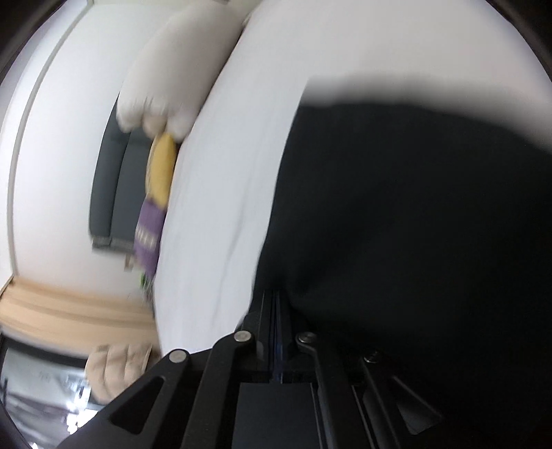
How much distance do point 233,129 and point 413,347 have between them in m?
0.34

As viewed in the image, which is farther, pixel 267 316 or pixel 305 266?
pixel 305 266

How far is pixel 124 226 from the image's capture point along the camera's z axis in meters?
1.58

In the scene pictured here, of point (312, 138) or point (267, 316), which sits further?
point (312, 138)

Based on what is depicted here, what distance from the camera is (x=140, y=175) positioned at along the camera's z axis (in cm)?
152.9

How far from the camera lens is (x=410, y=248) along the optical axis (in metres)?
0.08

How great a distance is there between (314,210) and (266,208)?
5.6 cm

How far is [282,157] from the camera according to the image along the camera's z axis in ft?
0.51

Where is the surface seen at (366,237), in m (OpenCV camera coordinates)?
(0.044, -0.002, 0.097)

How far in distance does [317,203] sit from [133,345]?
168.0 centimetres

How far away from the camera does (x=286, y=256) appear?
0.13 meters

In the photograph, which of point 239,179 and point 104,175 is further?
point 104,175

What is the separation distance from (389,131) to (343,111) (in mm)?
38

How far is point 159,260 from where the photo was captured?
106.5 cm

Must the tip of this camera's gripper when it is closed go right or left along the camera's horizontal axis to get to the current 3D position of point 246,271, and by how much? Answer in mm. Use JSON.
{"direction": "left", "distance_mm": 26}

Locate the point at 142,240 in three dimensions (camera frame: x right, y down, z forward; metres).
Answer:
(-0.783, -0.009, 1.084)

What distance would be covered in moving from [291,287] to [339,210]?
0.179 ft

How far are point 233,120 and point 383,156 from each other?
0.958 feet

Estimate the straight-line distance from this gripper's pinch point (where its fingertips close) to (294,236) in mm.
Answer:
41

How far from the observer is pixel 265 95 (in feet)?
0.70

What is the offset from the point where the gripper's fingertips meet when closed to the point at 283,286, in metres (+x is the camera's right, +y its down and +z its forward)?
(0.004, -0.008, 0.004)

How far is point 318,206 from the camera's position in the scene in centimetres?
11.9

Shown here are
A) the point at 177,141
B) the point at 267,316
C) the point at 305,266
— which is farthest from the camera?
the point at 177,141

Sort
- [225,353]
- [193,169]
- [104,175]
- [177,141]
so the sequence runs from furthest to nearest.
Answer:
[104,175] → [177,141] → [193,169] → [225,353]

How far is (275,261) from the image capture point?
5.57 inches

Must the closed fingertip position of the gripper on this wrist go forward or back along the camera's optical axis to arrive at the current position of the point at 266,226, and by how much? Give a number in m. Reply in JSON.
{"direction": "forward", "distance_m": 0.035}

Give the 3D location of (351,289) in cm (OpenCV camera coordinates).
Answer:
(3.8, 2.4, 10.1)
